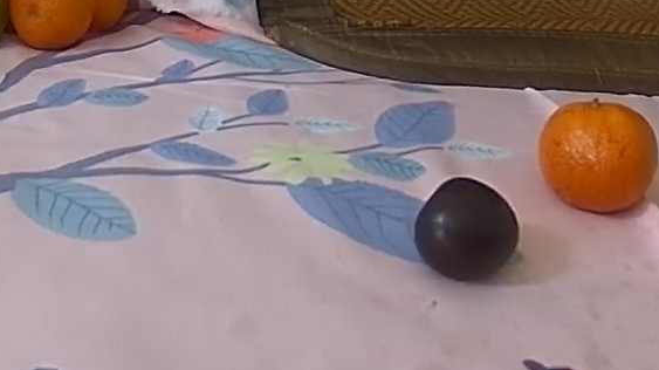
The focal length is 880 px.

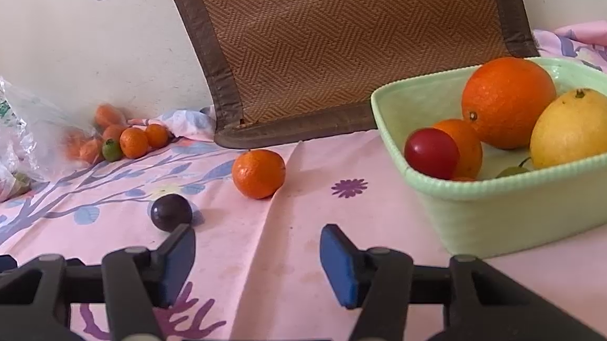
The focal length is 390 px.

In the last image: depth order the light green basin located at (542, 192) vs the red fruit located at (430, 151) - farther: The red fruit.
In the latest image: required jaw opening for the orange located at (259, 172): 3.9 cm.
